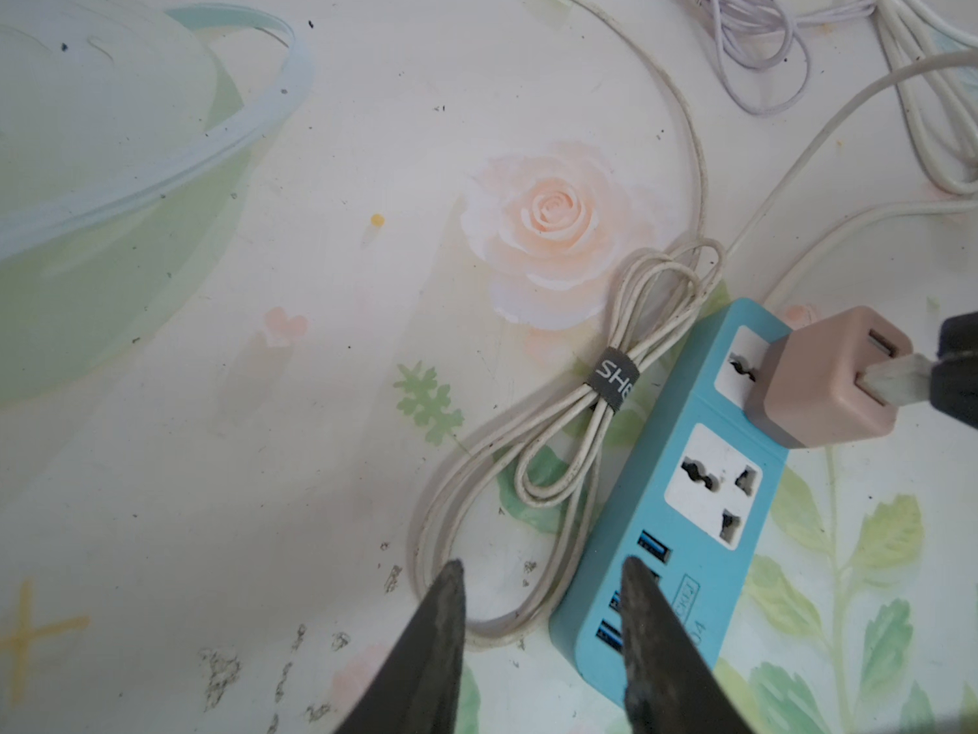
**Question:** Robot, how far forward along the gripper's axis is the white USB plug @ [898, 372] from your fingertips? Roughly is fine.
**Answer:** about 6cm

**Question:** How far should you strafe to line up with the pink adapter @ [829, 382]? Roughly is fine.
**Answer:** right by 10cm

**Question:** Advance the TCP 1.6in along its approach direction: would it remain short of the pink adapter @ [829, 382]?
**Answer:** yes

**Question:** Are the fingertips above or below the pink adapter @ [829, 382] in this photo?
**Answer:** below

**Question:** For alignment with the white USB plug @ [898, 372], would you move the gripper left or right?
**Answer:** right

